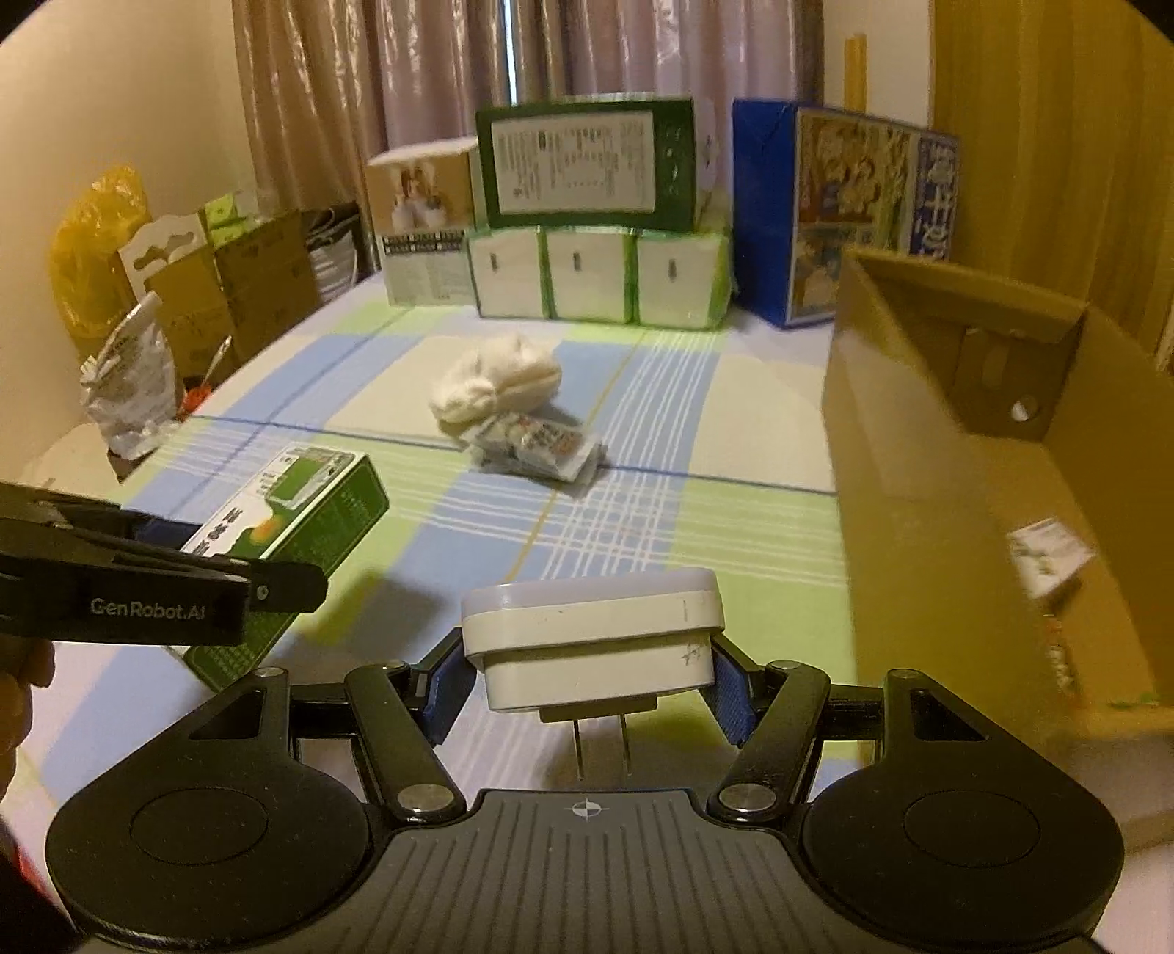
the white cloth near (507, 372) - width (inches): 1.9
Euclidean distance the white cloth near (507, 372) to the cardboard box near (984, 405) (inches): 14.0
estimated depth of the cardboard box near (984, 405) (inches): 13.1
